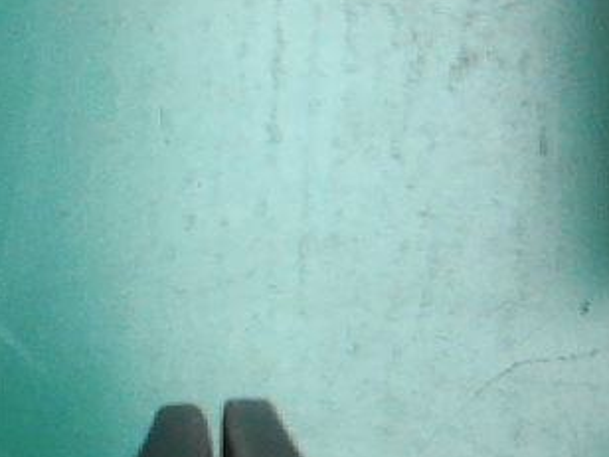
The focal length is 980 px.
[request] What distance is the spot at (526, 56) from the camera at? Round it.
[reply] Depth: 0.29m.
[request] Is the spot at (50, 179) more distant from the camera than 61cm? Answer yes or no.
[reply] no
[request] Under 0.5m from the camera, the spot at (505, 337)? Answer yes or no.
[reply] yes
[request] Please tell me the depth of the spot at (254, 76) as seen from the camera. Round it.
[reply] 0.27m.
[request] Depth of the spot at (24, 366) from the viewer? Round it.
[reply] 0.25m or so.
